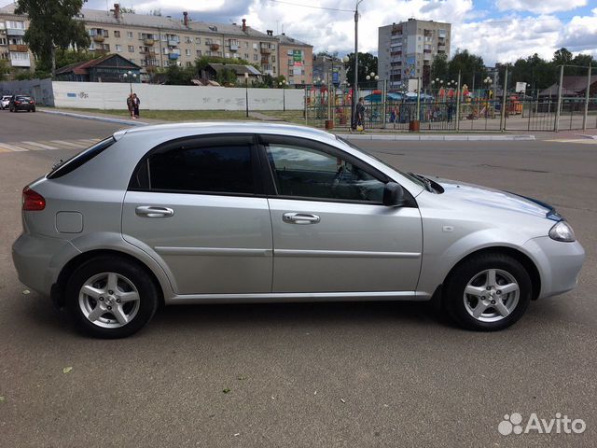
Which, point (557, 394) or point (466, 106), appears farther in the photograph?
point (466, 106)

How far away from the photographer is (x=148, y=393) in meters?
3.02

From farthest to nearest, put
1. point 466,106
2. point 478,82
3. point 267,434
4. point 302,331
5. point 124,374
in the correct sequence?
point 478,82 > point 466,106 > point 302,331 > point 124,374 > point 267,434

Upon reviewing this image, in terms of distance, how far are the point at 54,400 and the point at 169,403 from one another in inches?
26.9

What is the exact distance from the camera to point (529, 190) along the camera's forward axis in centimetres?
981

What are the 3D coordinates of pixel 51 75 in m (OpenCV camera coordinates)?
(-30.74, -18.54, 62.25)

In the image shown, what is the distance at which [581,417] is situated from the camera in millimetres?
2752

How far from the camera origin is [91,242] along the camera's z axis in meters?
3.47

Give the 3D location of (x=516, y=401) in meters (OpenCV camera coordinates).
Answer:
(1.27, 1.04, 2.91)

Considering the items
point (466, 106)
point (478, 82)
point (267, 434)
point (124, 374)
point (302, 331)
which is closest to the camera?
point (267, 434)

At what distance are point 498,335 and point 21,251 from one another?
357 cm

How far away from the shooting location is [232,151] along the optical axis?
3664mm

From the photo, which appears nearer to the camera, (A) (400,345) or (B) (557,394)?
(B) (557,394)

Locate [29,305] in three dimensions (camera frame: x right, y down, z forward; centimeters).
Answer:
(-232, 70, 431)

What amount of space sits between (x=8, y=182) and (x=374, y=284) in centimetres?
960

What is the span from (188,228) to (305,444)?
1659mm

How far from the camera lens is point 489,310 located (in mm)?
3779

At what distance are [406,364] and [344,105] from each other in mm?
31242

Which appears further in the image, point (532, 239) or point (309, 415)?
point (532, 239)

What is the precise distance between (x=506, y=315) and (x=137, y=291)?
2734 mm

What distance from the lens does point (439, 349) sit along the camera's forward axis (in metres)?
3.52

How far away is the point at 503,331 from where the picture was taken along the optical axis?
3.79m

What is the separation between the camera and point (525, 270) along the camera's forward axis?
12.2 feet
